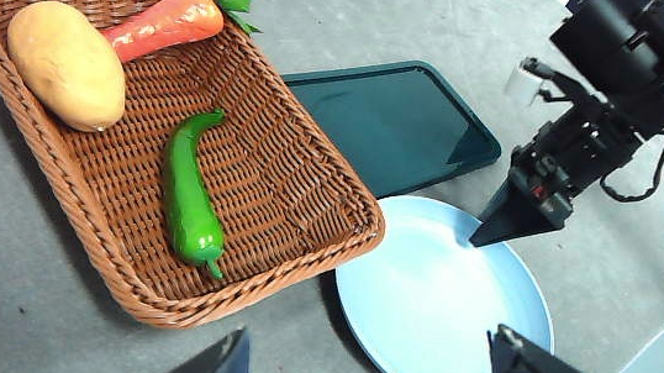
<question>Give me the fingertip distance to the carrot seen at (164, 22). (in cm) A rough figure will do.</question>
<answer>Something like 39 centimeters.</answer>
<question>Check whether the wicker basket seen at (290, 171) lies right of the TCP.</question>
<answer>no</answer>
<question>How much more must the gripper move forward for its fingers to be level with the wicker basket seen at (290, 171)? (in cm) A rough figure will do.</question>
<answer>Estimated 31 centimeters.</answer>
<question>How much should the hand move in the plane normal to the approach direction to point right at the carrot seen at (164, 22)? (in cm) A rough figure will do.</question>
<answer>Aligning the claw with the carrot seen at (164, 22) in the end effector's frame takes 16 centimeters to the left and 7 centimeters up.</answer>
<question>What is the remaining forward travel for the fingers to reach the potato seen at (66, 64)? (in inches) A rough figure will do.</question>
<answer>Looks like 10 inches.</answer>
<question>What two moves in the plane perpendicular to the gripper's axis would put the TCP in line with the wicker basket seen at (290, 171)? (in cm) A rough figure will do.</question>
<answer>Go 6 centimeters to the left and 4 centimeters down.</answer>
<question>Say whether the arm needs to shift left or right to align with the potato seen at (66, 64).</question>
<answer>The answer is left.</answer>
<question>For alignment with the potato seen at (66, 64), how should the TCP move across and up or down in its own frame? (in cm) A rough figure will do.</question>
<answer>Aligning the claw with the potato seen at (66, 64) in the gripper's frame takes 20 centimeters to the left and 5 centimeters up.</answer>
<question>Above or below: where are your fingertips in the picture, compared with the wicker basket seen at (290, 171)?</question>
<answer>In the picture, the fingertips are below the wicker basket seen at (290, 171).</answer>
